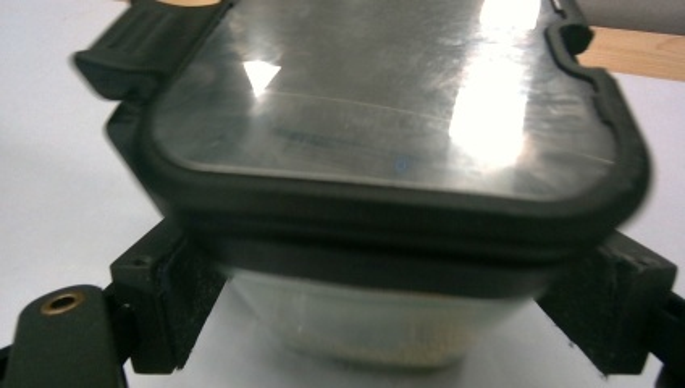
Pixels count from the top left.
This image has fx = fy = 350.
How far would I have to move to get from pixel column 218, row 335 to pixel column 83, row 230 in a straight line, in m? Somewhere around 0.079 m.
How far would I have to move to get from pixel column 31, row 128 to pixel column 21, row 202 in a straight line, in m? Somewhere around 0.053 m.
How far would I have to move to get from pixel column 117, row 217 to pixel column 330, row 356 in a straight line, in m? Somewhere around 0.108 m.
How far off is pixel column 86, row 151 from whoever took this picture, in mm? Around 174 mm.
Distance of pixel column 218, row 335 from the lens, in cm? 11.9 cm or so.
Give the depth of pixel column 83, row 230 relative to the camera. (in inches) I'd say 5.8 in.
